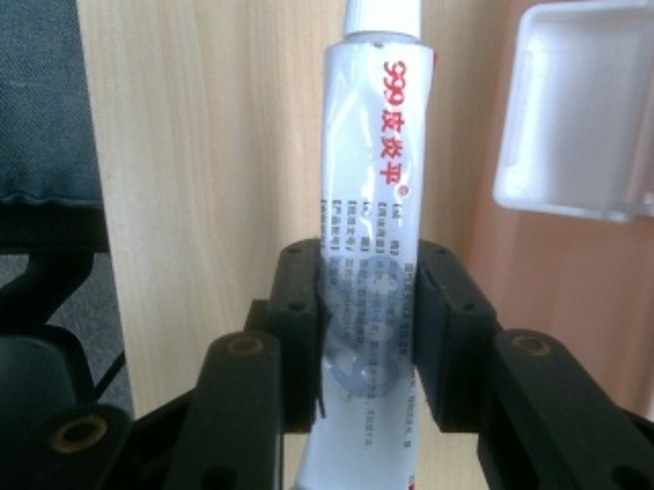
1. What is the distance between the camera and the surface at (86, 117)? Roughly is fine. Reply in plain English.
The camera sees the surface at (86, 117) at a depth of 26 centimetres.
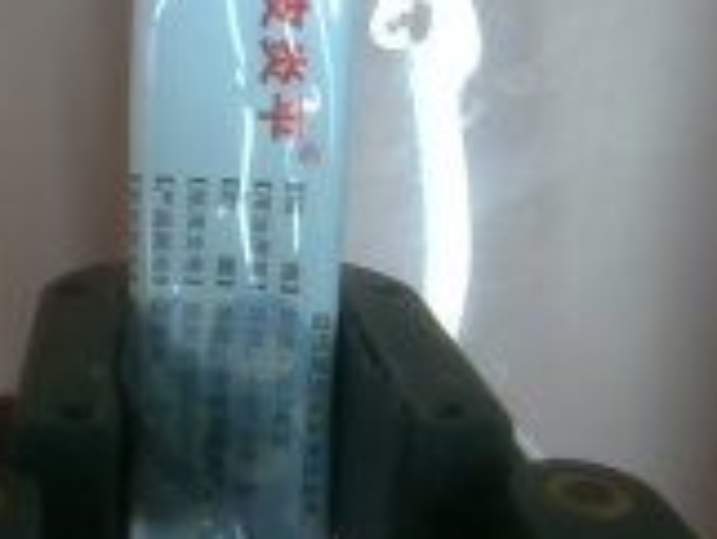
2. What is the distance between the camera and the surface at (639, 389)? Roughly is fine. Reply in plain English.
The camera sees the surface at (639, 389) at a depth of 19 centimetres.
